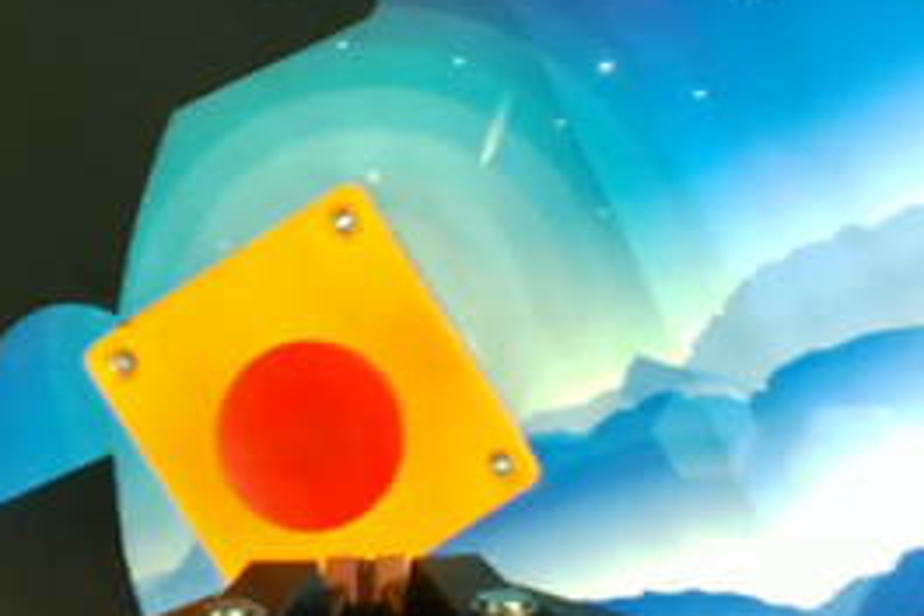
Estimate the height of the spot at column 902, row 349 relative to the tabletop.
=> 0 mm.
